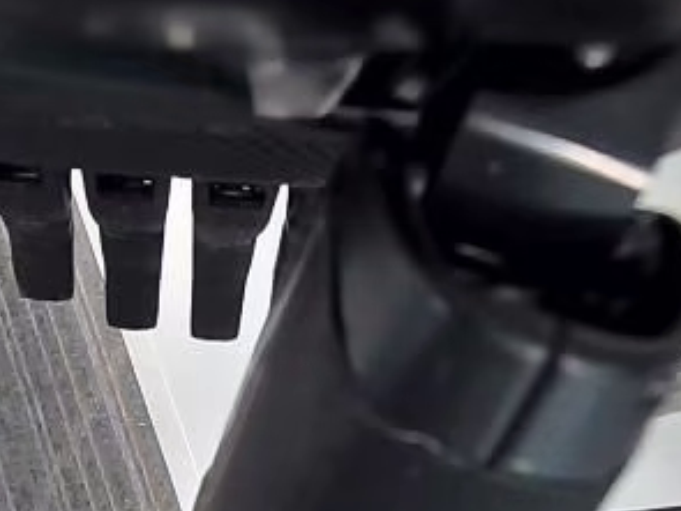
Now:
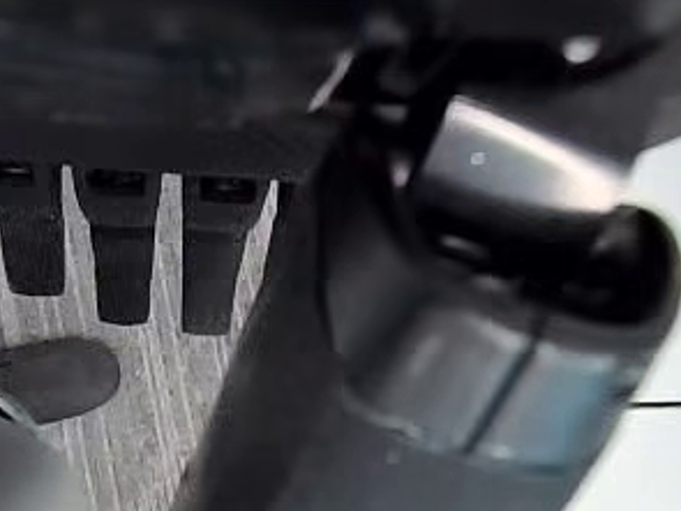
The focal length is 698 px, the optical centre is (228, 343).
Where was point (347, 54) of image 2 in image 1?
on the gripper
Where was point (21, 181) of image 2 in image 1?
on the gripper
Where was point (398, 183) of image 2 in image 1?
on the gripper
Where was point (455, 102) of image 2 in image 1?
moved
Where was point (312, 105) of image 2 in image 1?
on the gripper
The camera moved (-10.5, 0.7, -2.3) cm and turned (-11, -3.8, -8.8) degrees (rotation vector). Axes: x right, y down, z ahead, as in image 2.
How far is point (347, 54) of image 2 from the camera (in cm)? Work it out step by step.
Match in image 1: it moves with the camera, so can't triangulate
Depth: about 4.8 cm
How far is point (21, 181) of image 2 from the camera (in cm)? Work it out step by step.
Match in image 1: it moves with the camera, so can't triangulate
Depth: about 11.7 cm
